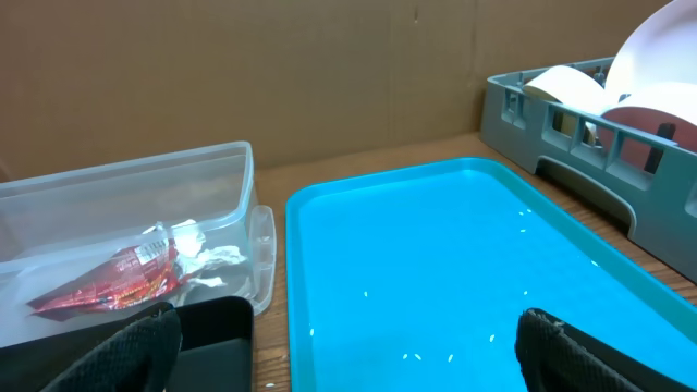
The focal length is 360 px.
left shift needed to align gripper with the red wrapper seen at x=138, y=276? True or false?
true

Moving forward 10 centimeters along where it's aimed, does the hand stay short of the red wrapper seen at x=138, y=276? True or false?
true

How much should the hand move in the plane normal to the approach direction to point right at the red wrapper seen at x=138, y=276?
left 17.8 centimeters, down 11.9 centimeters

